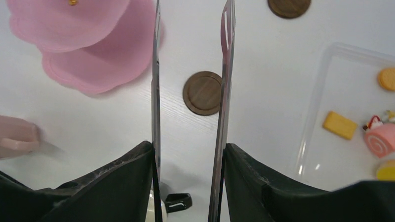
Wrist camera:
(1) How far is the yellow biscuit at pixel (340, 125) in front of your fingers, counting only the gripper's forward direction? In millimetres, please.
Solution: 167 millimetres
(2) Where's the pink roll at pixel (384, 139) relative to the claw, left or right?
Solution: right
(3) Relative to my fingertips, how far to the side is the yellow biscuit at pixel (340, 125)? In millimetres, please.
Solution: right by 283 millimetres
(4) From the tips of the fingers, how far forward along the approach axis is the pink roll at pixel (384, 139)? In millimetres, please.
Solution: 121 millimetres
